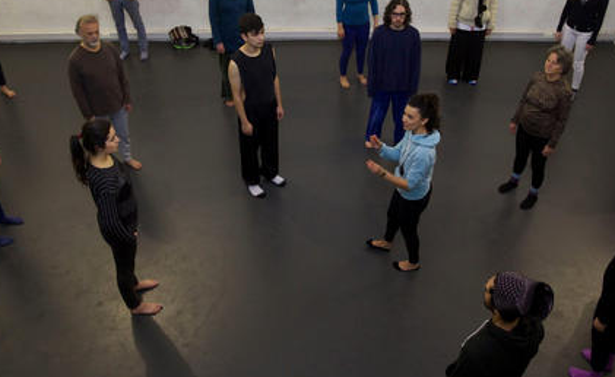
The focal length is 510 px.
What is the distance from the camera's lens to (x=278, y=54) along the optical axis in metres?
7.91

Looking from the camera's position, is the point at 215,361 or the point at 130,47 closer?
the point at 215,361

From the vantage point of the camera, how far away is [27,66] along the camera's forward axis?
7.63m

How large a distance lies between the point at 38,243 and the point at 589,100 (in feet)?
21.5

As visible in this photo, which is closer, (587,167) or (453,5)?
(587,167)

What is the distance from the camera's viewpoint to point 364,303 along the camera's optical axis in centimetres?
399

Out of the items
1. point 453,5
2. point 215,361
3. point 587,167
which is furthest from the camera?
point 453,5

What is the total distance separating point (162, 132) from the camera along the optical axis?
20.1ft

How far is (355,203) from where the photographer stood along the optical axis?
196 inches

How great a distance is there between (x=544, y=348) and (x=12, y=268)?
4.25 metres

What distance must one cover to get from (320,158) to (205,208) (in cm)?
142

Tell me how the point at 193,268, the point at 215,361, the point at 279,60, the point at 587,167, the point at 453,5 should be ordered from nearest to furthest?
the point at 215,361 → the point at 193,268 → the point at 587,167 → the point at 453,5 → the point at 279,60

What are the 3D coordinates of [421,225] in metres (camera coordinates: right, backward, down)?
(1.05, -4.71, 0.34)

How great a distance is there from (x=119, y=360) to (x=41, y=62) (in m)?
5.81

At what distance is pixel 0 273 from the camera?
429cm

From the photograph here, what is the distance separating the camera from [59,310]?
399cm

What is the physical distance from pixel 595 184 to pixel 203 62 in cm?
545

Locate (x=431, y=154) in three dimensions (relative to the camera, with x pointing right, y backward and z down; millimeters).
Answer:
(845, -3494, -234)

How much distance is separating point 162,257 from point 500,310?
301 cm

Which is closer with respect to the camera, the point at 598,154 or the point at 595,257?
the point at 595,257

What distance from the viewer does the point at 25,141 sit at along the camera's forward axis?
5.95 metres

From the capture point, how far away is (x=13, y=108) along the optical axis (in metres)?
6.55

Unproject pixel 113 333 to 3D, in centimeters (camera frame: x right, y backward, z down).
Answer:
(-144, -382, 107)
